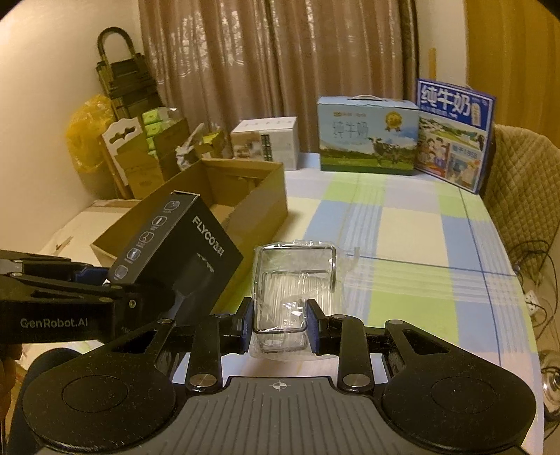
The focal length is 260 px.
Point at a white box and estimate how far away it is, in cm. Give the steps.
Position in the image: (261, 139)
Endpoints: (232, 146), (298, 143)
Size in pixels = sqrt((298 - 232)^2 + (146 - 143)^2) = 66 px
Real size ≈ 18.8 cm
Depth = focal length * real size / size in pixels = 260 * 18.8 / 66 = 74.1 cm
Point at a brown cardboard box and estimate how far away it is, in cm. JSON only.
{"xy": [255, 201], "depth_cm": 42.4}
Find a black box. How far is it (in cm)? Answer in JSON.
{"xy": [183, 251], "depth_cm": 16.9}
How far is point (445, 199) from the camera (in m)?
0.560
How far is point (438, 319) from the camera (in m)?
0.329
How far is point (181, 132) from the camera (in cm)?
133.0
